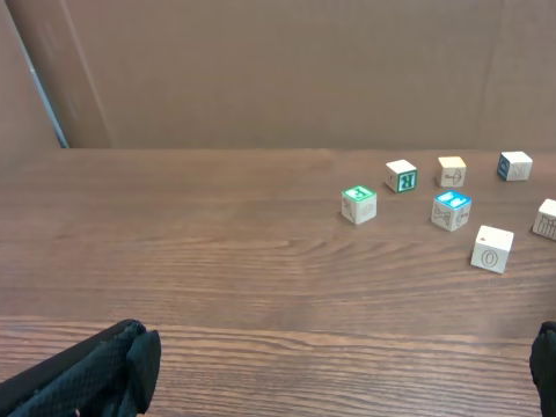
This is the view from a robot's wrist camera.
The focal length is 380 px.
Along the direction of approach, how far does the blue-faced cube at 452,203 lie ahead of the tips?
Approximately 29.4cm
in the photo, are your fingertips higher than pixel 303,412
Yes
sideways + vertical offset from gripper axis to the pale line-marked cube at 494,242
Right 14.9cm; down 10.7cm
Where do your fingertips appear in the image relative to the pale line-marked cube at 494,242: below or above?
Below
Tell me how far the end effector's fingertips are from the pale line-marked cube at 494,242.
Approximately 29.1cm
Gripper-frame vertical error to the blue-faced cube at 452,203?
Down 9.9cm
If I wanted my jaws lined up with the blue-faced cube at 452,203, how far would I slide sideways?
Right 12.9cm
